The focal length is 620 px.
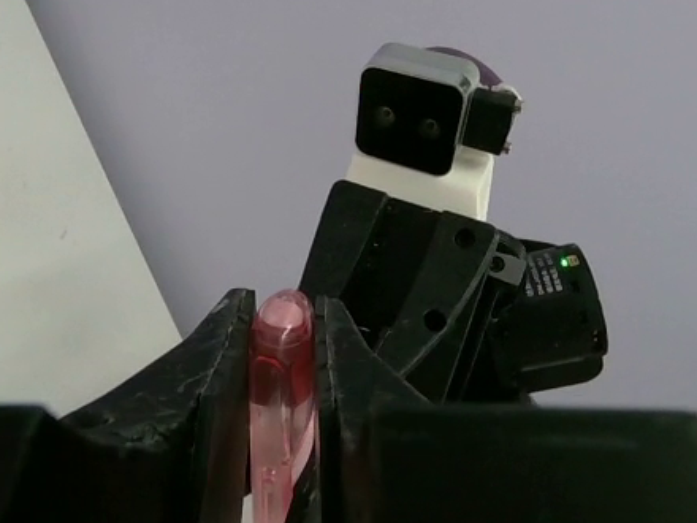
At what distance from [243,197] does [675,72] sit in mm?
497

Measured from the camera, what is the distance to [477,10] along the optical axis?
673 millimetres

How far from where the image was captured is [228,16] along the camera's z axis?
730 millimetres

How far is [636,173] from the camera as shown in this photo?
676mm

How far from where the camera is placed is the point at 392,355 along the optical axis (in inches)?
7.69

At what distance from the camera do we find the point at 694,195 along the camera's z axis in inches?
26.31

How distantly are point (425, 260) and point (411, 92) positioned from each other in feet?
0.213

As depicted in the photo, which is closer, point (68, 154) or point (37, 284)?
point (37, 284)

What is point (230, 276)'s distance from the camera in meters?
0.801

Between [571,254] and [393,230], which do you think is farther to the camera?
[571,254]

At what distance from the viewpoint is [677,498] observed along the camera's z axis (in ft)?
0.108

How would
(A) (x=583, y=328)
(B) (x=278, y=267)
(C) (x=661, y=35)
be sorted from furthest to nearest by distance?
1. (B) (x=278, y=267)
2. (C) (x=661, y=35)
3. (A) (x=583, y=328)

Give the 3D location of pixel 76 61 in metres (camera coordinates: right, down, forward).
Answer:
(-0.353, -0.260, 0.776)

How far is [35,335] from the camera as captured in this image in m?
0.560

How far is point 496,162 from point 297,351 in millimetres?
617

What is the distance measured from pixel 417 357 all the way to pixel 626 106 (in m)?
0.572

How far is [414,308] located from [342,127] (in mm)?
553

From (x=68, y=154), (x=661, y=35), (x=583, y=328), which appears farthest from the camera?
(x=68, y=154)

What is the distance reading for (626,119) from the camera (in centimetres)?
66.6

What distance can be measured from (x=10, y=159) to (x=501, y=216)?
0.530 metres

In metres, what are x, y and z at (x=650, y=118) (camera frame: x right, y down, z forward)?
(0.314, -0.150, 0.661)

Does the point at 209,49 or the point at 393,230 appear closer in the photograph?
the point at 393,230

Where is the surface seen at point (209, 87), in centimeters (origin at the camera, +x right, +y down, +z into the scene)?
(-17.2, -21.5, 75.4)
